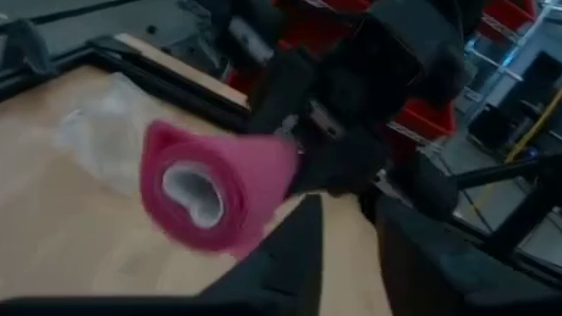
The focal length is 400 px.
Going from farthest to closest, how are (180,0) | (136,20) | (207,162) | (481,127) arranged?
(481,127) > (136,20) > (180,0) > (207,162)

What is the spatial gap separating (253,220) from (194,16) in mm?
3142

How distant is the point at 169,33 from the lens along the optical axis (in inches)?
132.11

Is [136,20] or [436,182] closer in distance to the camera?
[436,182]

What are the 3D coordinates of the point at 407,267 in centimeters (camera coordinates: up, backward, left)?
(-2.2, -7.9, -2.6)

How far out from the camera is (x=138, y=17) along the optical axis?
330.4 centimetres

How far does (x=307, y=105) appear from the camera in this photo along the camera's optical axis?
24.7 cm

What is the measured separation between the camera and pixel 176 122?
55.0cm

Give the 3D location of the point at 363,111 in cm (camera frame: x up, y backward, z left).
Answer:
(3.0, -24.8, -5.3)

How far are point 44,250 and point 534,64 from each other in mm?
5583

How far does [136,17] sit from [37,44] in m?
3.121

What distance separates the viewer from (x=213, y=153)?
0.141m

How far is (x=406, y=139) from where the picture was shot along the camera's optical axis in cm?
206.1

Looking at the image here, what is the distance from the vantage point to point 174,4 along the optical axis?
4.135 meters

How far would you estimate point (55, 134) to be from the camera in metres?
0.411

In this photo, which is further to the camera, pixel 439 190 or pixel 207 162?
pixel 439 190

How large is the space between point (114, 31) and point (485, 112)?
4.474 m

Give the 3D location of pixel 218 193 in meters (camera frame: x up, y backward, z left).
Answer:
(-0.013, -0.147, 0.023)

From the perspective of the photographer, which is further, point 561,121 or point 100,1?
point 561,121

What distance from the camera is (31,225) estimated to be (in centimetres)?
31.5

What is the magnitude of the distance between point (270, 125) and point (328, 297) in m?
0.245

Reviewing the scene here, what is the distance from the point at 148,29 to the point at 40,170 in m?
3.110

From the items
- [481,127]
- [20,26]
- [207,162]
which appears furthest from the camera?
[481,127]
